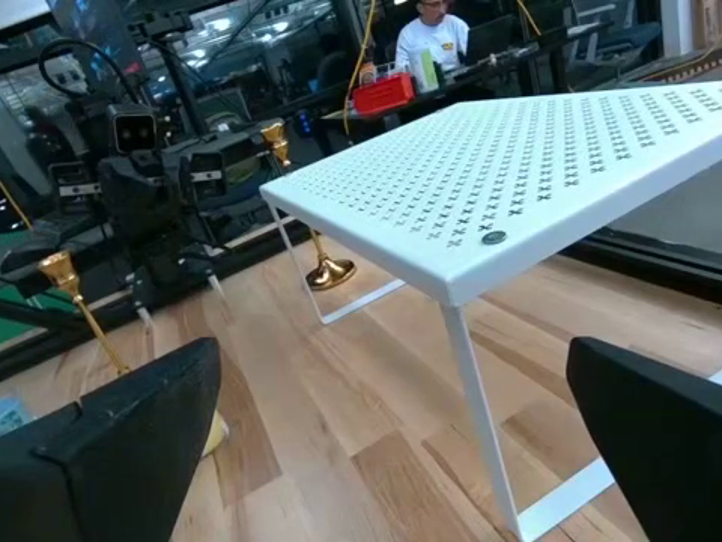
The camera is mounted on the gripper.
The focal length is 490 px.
Prompt: Which is farther out, pixel (116, 456) or pixel (444, 262)?
A: pixel (444, 262) B: pixel (116, 456)
Response: A

Prompt: At what distance from the camera does pixel (334, 33) appear?
A: 676.9cm B: 342.8cm
Response: B

Prompt: Please tell me the depth of pixel (658, 447) as seen from the camera.
A: 12.9cm B: 20.7cm C: 8.0cm
Response: C

Prompt: Check whether the distance from the camera to pixel (279, 154) exceeds 69cm.
A: Yes B: No
Response: B

Prompt: Which is closest to the camera between pixel (441, 471) and pixel (289, 176)?
A: pixel (441, 471) B: pixel (289, 176)
Response: A

Prompt: Pixel (441, 471) is how far from pixel (116, 456)?
A: 26.1cm B: 53.5cm C: 109.6cm
Response: A

